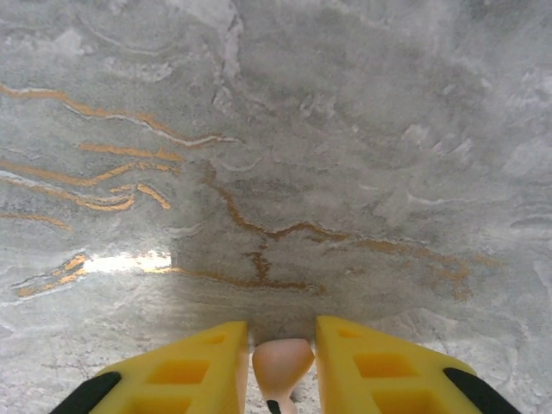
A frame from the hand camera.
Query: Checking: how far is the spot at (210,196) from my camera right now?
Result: Somewhere near 7.8 centimeters.
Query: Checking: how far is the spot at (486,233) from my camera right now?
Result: Somewhere near 8.3 centimeters.
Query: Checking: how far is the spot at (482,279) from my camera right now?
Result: Somewhere near 8.8 centimeters.
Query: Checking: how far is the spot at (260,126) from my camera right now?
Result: Somewhere near 7.3 centimeters.
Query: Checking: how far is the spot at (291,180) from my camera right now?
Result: Somewhere near 7.7 centimeters.
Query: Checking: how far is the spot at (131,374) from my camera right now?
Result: Somewhere near 6.3 centimeters.
